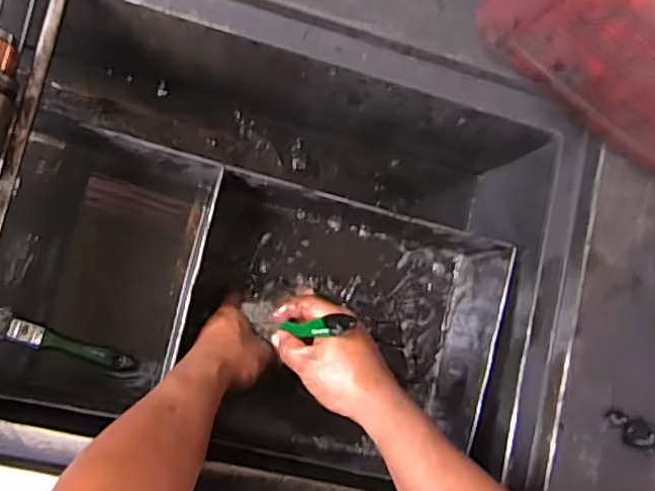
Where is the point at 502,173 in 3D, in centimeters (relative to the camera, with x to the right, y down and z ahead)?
(20.8, -8.6, 76.7)

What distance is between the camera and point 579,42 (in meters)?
0.509

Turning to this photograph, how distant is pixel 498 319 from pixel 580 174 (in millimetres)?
172

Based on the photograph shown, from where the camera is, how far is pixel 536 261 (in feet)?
2.188

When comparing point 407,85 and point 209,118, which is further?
point 209,118

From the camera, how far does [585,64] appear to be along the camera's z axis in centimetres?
52.7

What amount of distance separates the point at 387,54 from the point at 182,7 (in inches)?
7.81

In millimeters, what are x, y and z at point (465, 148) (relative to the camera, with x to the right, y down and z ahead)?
(158, -113, 743)

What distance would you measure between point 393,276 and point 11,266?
0.505 meters

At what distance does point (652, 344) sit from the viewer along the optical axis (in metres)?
0.629

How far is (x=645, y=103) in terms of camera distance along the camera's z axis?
1.714ft

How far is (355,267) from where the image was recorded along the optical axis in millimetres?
761

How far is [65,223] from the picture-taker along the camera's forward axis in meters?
0.843

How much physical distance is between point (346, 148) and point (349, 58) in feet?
0.593

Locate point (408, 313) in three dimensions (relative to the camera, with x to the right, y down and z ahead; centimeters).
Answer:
(9.8, 8.4, 77.2)

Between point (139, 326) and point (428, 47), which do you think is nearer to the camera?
point (428, 47)

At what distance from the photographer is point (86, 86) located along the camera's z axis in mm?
715

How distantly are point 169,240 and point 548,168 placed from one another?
1.493 feet

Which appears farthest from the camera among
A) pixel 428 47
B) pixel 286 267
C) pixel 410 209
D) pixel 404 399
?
pixel 410 209

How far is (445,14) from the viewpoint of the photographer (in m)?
0.604

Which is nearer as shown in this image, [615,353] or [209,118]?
[615,353]

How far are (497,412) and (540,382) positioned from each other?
0.192 feet

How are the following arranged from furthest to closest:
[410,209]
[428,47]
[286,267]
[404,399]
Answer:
[410,209]
[286,267]
[428,47]
[404,399]
